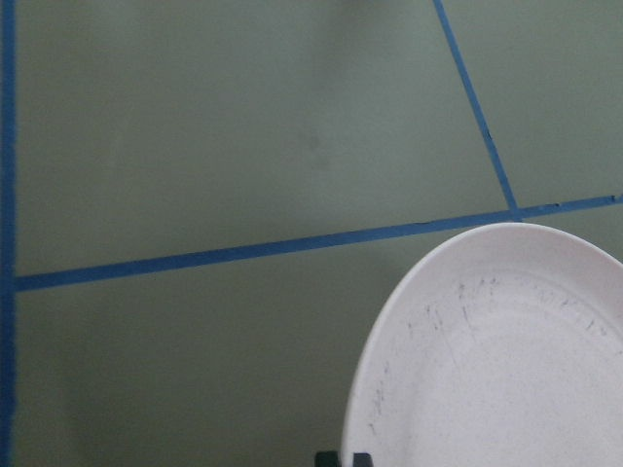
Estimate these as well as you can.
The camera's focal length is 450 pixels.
- point <348, 92> depth from viewpoint: 41cm
- point <212, 26> camera range: 39cm
- depth at point <597, 268>: 24cm
- point <314, 343> depth value: 33cm
- camera distance point <515, 175> minus point <23, 197>: 12cm
- point <112, 50> camera range: 36cm
